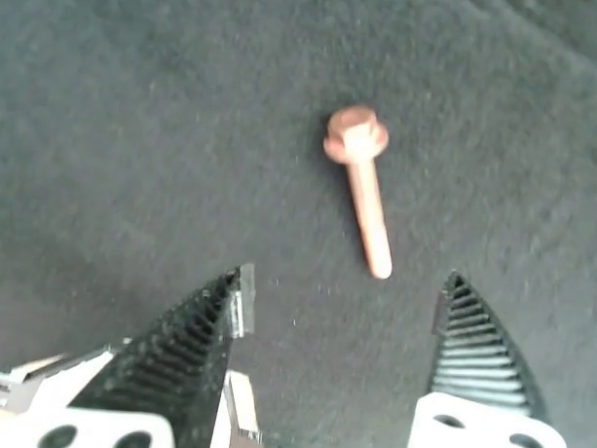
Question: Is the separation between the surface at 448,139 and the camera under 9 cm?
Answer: No

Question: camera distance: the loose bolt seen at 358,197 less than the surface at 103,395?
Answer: No

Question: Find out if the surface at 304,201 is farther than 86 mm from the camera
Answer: Yes

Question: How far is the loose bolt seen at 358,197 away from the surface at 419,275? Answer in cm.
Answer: Approximately 5.1 cm

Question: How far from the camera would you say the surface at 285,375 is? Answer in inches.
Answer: Approximately 9.0 in

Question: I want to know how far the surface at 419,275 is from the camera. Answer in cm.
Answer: Approximately 18.4 cm

